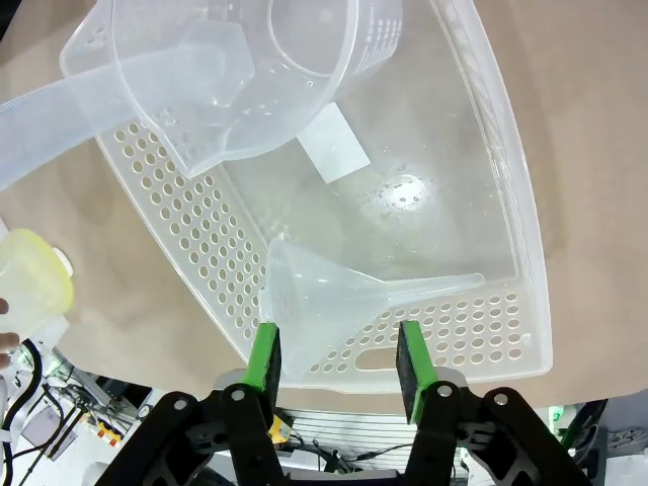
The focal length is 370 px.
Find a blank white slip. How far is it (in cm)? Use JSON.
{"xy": [332, 154], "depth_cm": 23.3}
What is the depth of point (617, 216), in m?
0.185
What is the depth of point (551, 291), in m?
0.233
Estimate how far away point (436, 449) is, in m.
0.077
